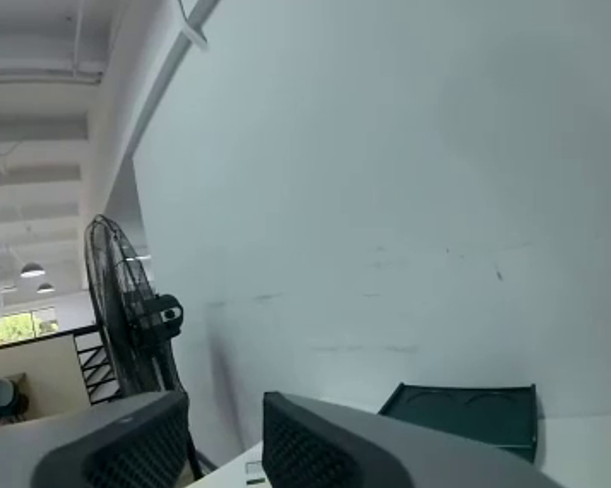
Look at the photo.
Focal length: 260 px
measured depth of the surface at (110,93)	1.80 m
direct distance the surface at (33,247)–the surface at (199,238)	5.76 m
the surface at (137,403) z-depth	0.08 m
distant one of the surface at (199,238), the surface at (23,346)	The surface at (23,346)
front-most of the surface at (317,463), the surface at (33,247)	The surface at (317,463)
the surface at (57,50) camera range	1.42 m
